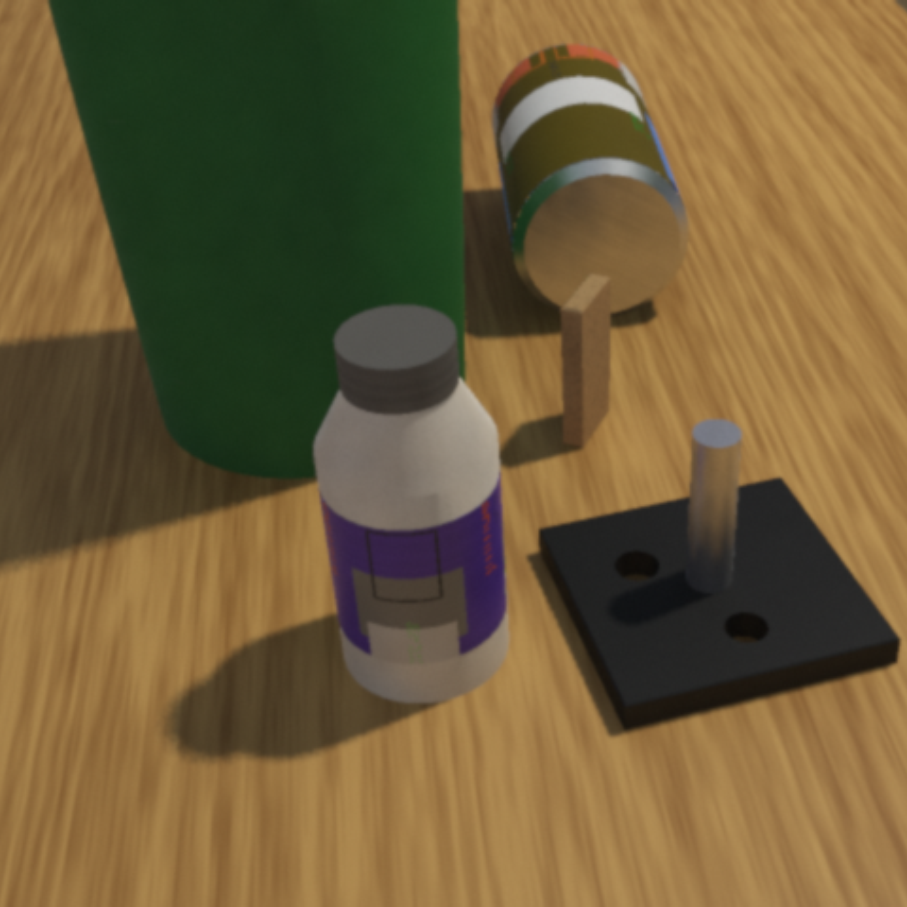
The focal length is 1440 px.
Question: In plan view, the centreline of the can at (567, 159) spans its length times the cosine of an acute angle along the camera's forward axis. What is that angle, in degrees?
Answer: 0°.

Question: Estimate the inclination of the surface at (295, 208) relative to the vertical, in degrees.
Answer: 2°.

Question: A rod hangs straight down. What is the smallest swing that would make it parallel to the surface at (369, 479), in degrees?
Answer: 28°.

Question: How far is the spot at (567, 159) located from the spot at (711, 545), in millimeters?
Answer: 181 millimetres.

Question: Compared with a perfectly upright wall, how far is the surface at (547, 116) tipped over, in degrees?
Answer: 63°.

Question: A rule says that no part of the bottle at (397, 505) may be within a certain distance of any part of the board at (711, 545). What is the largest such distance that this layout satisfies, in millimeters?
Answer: 19 millimetres.

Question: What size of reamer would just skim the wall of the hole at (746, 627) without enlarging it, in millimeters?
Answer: 12 millimetres.

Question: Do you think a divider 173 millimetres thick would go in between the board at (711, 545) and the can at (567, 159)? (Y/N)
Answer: N.

